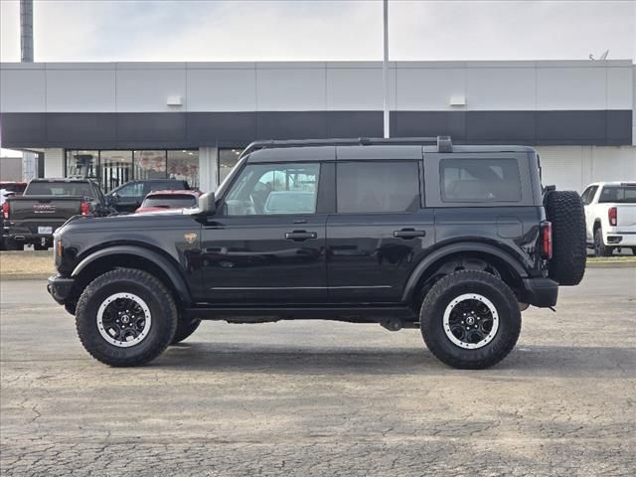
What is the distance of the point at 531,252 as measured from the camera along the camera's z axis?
7312mm

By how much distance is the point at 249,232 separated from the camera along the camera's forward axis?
24.4 feet

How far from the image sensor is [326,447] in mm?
5074

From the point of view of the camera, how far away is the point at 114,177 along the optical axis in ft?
115

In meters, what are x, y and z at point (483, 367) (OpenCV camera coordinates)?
(1.45, 1.13, 7.25)

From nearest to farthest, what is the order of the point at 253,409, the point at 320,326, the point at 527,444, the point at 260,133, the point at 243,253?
1. the point at 527,444
2. the point at 253,409
3. the point at 243,253
4. the point at 320,326
5. the point at 260,133

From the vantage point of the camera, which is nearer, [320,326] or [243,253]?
[243,253]

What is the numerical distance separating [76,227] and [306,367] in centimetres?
249

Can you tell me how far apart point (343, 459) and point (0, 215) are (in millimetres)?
17849

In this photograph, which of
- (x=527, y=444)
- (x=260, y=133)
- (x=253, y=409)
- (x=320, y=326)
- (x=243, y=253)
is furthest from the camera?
(x=260, y=133)

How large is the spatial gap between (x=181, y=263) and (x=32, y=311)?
16.3 ft

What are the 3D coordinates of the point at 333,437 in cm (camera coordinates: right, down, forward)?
(10, 127, 528)

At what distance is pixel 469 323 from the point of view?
7.31 metres

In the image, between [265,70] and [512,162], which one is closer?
[512,162]

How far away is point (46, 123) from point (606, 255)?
75.0ft

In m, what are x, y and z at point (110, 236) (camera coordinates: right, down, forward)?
(-1.89, -0.02, 7.55)

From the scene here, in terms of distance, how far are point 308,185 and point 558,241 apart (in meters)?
2.35

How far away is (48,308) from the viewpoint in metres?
11.9

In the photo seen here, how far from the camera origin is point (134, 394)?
21.5 ft

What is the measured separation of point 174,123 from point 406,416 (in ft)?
94.6

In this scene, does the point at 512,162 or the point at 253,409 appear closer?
the point at 253,409

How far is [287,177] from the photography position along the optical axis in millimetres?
7594

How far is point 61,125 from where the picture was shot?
3328 centimetres
